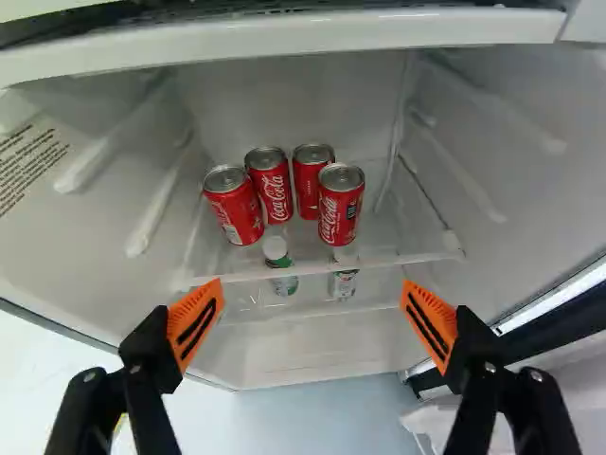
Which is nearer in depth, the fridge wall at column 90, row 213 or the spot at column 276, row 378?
the fridge wall at column 90, row 213
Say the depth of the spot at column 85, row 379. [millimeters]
97 mm
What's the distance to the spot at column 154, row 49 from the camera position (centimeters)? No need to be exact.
12 cm
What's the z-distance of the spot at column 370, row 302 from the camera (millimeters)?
456 mm
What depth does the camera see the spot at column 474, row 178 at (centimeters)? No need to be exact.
27 cm
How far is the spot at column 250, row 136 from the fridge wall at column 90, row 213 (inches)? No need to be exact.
12 in
